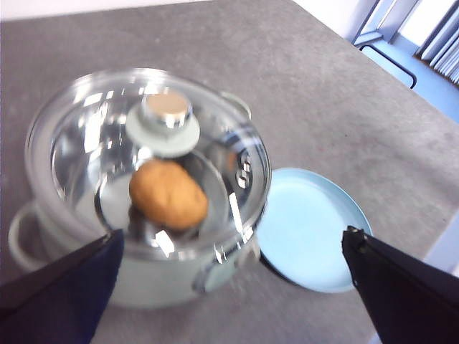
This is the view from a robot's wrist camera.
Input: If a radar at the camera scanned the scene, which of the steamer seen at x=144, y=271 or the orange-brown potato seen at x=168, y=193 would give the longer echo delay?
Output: The orange-brown potato
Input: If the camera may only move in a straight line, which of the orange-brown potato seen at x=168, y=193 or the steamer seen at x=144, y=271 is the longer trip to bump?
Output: The orange-brown potato
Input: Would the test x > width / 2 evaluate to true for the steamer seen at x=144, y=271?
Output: No
